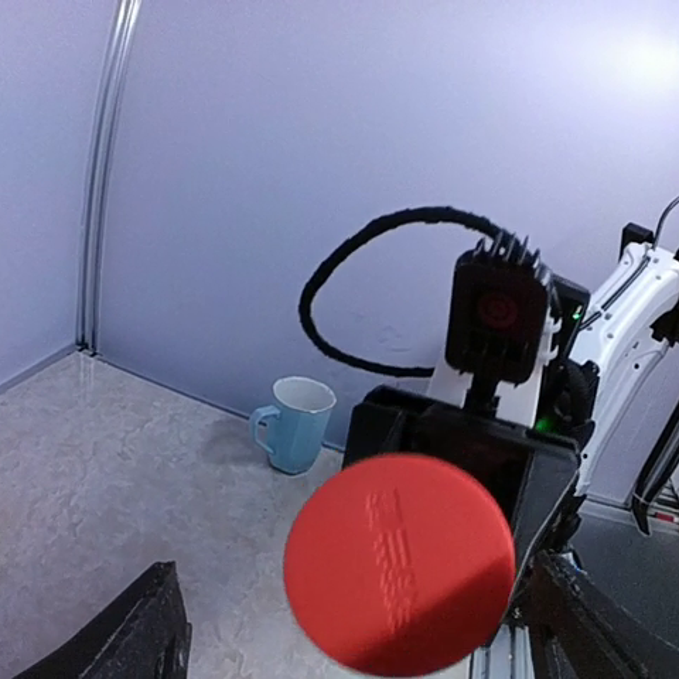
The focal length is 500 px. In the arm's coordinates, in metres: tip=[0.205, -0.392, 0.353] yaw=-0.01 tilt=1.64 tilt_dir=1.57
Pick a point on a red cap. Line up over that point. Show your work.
Red cap: at (401, 558)
Going straight down, the gripper lands at: (348, 609)
Error right in the image: about 0.009 m
Error up in the image: about 0.007 m
Image right, in the arm's axes = (cos(yaw), sin(yaw)) = (cos(-0.01), sin(-0.01)) = (1.000, -0.010)
Image up, in the arm's axes = (-sin(yaw), cos(yaw)) = (0.010, 1.000)
Move = error right * image right + error up * image up = 0.009 * (1.000, -0.010) + 0.007 * (0.010, 1.000) = (0.009, 0.007) m
Target = tip + move = (0.205, -0.392) + (0.009, 0.007) = (0.214, -0.385) m
Length of the move = sqrt(0.009^2 + 0.007^2) = 0.011 m
Lined up before the move (within 0.02 m)? 0.011 < 0.02, so yes
